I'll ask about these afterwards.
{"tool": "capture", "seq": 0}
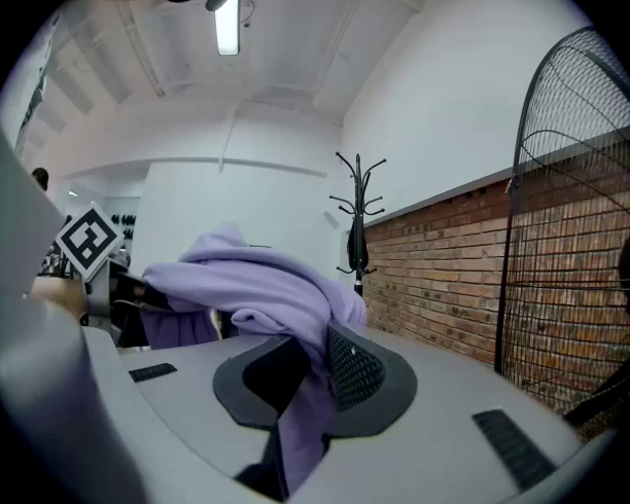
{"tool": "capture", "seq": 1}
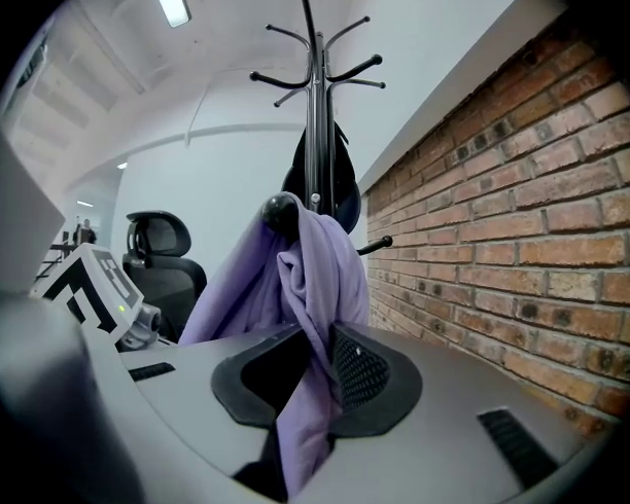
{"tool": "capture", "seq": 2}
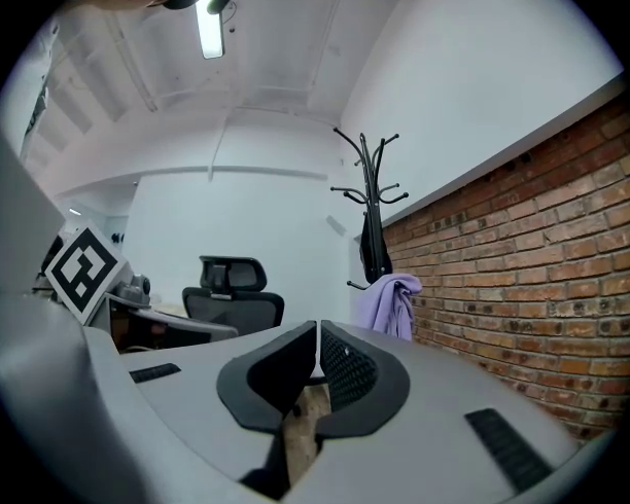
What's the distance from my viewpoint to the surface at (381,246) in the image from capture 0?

approx. 49.0 inches

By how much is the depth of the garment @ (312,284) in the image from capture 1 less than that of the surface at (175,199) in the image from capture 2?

43.2 inches

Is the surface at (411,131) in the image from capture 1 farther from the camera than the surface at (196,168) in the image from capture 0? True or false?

false

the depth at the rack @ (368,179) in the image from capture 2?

approx. 22.7 inches

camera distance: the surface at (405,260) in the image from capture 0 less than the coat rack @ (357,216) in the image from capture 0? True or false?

false

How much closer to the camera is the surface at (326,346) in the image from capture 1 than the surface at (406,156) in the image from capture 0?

27.1 inches

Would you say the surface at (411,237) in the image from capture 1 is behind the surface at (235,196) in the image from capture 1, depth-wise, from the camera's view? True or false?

false

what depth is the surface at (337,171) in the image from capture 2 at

approx. 62.8 inches

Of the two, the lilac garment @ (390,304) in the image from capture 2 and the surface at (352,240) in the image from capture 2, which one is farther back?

the surface at (352,240) in the image from capture 2

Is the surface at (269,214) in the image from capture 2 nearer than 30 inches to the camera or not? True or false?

false

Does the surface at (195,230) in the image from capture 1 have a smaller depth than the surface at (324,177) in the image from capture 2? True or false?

true

